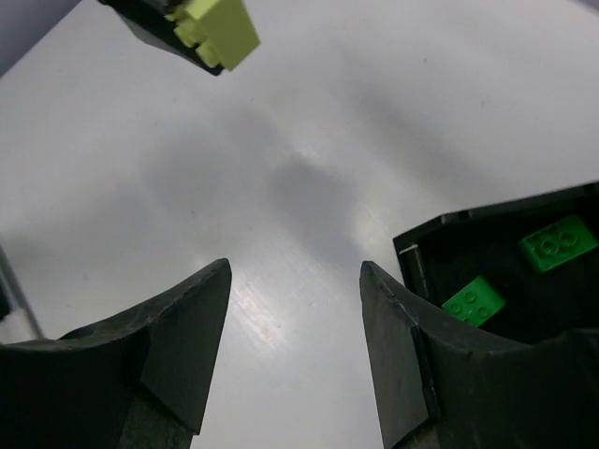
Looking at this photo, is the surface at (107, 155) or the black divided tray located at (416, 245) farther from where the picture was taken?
the surface at (107, 155)
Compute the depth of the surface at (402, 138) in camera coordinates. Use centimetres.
38.2 cm
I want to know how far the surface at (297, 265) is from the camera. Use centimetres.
38.3 cm
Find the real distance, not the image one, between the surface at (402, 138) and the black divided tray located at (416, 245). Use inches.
5.0 in
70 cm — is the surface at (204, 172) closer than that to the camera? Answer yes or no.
yes
